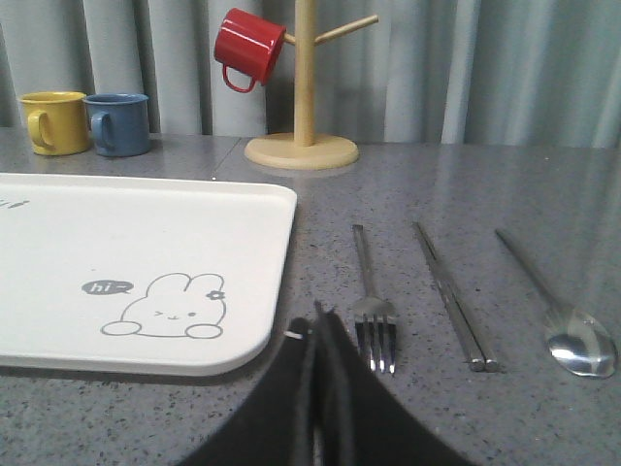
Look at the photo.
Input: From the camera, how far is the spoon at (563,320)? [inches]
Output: 11.5 in
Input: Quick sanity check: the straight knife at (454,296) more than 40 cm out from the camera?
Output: no
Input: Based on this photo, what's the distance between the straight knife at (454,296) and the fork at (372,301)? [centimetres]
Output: 5.8 cm
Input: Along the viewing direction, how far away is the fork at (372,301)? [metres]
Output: 0.294 m
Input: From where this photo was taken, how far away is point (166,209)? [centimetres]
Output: 43.8 cm
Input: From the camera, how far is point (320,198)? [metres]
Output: 0.480 m
